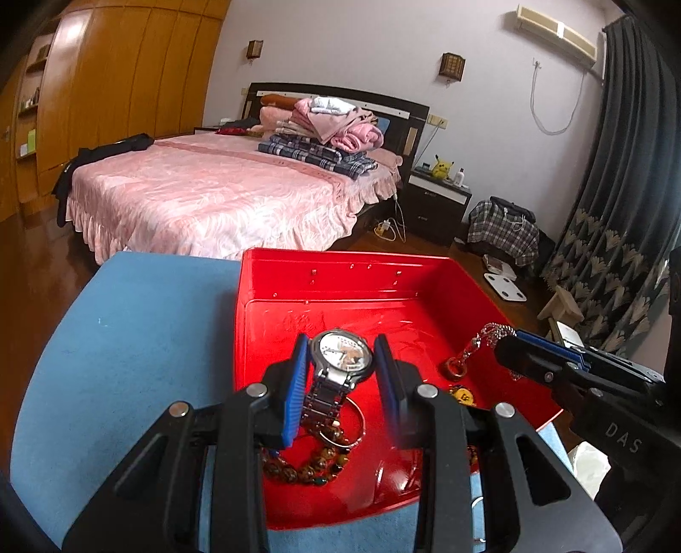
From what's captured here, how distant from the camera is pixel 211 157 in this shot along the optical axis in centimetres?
101.7

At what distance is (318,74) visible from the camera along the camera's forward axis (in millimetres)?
1984

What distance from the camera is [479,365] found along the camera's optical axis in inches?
9.82

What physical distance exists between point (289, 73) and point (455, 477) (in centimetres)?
303.4

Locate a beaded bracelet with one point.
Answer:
[298,470]

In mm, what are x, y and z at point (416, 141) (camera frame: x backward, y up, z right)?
(-1945, 1178, 626)

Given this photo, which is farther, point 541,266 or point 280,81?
point 280,81

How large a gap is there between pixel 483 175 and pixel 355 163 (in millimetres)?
1385

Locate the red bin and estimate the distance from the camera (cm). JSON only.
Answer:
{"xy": [264, 323], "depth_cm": 25.6}

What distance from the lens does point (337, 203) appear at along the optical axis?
3.620 feet

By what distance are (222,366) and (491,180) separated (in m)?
2.37

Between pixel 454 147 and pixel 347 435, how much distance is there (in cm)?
232.7

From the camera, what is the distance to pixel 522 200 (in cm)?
182.7

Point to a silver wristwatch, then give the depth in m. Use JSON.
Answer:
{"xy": [339, 355], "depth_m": 0.108}

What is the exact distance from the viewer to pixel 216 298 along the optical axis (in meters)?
0.27

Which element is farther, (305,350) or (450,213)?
(450,213)

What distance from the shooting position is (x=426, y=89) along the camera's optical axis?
1.73 metres

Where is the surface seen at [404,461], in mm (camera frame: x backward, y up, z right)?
(-163, -142, 48)

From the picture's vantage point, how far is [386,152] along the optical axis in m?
1.92
